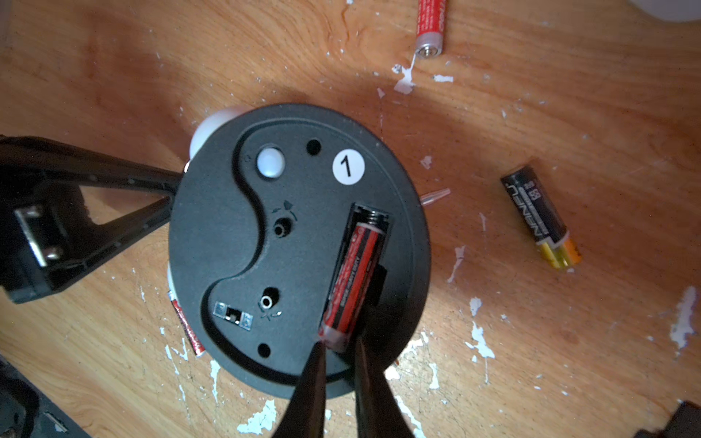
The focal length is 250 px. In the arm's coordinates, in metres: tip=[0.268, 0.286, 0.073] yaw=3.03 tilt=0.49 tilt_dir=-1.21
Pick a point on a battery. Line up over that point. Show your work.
Battery: at (355, 273)
Spot straight below the gripper: (346, 349)
Offset right in the image ≈ 0.004 m
Offset up in the image ≈ 0.029 m
Image right, in the arm's axes = (cos(yaw), sin(yaw)) = (cos(3.03), sin(3.03)) = (-0.994, 0.111)
Image up, in the arm's axes = (-sin(yaw), cos(yaw)) = (-0.111, -0.994)
Move = offset right * image right + offset up * image up = 0.004 * (-0.994, 0.111) + 0.029 * (-0.111, -0.994) = (-0.007, -0.028) m
New position = tip + move = (0.268, 0.286) + (-0.007, -0.028) = (0.261, 0.258) m
Distance to move = sqrt((-0.007)^2 + (-0.028)^2) = 0.029 m
Already lined up (within 0.02 m)? 0.029 >= 0.02, so no
